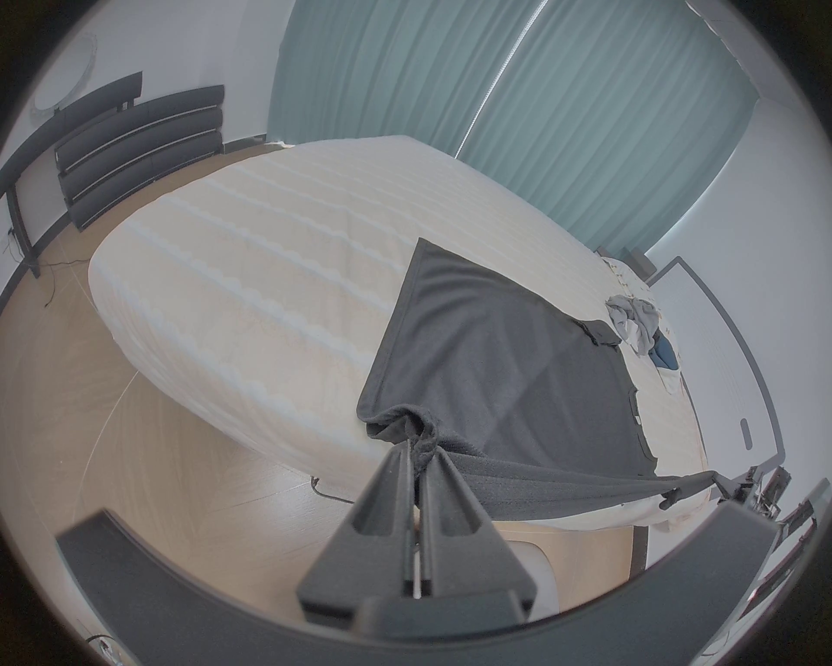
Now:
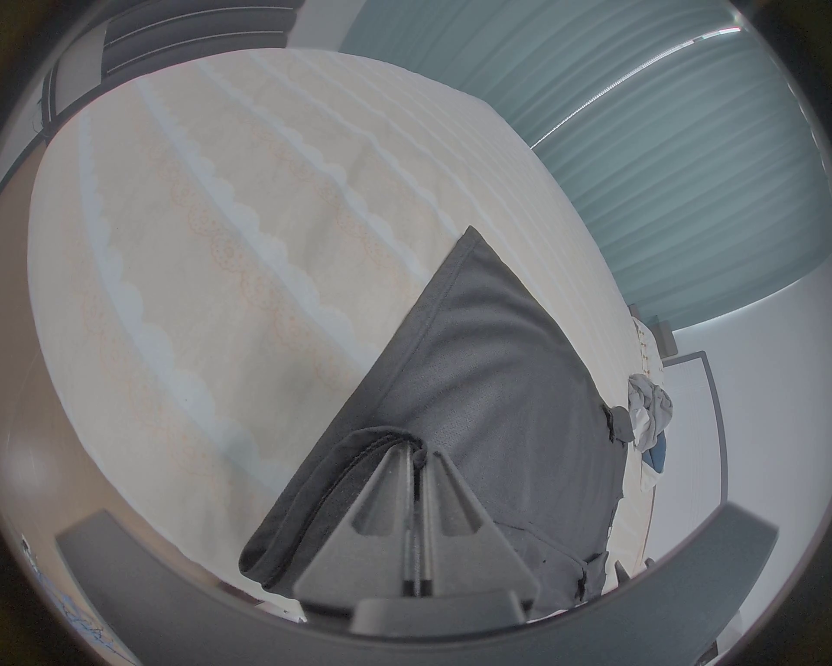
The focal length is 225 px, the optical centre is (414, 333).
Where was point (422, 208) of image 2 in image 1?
[390, 238]
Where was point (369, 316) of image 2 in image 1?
[385, 291]
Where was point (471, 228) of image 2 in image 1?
[420, 238]
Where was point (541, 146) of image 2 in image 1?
[463, 151]
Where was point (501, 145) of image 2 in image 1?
[428, 171]
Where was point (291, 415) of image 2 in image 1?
[366, 332]
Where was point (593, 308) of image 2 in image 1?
[540, 258]
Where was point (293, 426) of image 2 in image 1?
[368, 336]
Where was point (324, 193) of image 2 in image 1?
[341, 246]
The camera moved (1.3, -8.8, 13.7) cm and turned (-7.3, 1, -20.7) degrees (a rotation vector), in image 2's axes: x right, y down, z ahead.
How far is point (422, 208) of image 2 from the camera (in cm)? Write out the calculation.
Same point in image 1: (390, 238)
Lens distortion: too large to triangulate
Depth by eye ≈ 19.1 cm
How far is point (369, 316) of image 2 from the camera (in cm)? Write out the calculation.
Same point in image 1: (385, 291)
Lens distortion: small
With the camera's turn undone = (385, 291) rotated by (7.3, -1, 20.7) degrees = (403, 252)
Shift in y = 252 - 316 = -64 px
Pixels from centre = 252 - 333 = -81 px
Depth = (focal length · move down - pixels from centre · move ahead) / shift = (225 · (-8.8) - (-81) · 13.7) / (-64) = (-1980 - (-1109.7)) / (-64) = -870.3 / (-64) = 13.6 cm
